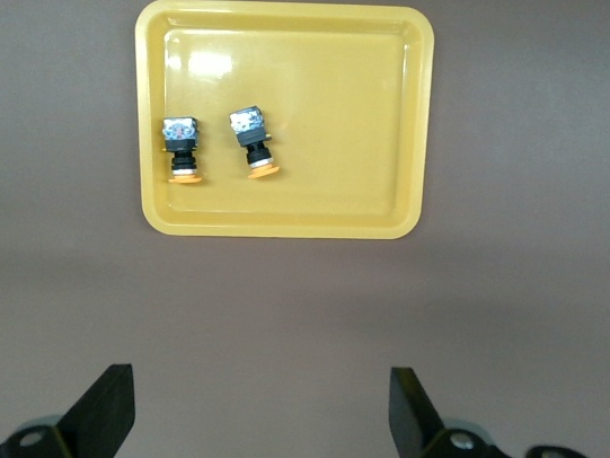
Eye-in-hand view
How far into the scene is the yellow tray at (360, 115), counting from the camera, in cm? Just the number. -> 52.6
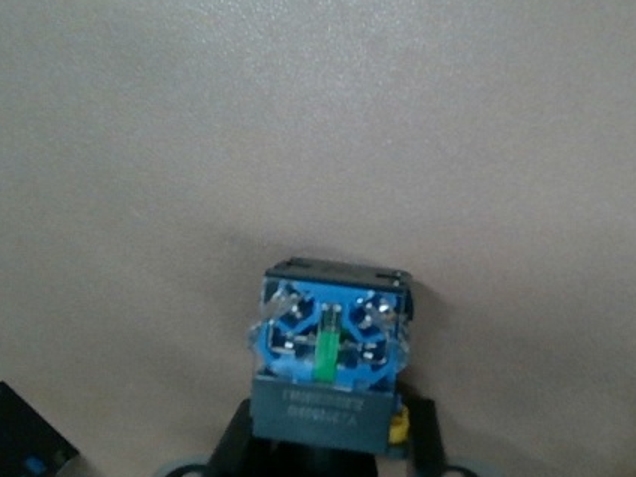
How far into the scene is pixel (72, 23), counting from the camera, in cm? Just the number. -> 16.2
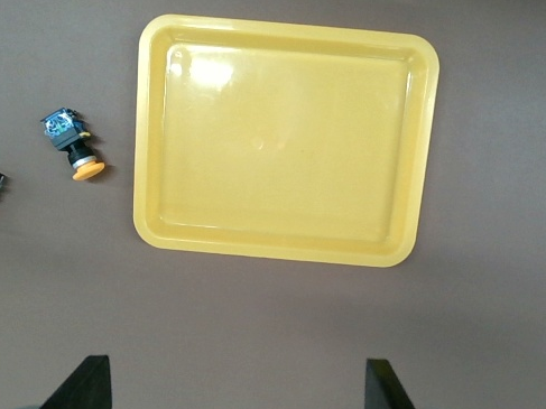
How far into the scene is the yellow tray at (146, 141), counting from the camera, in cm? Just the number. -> 49.6
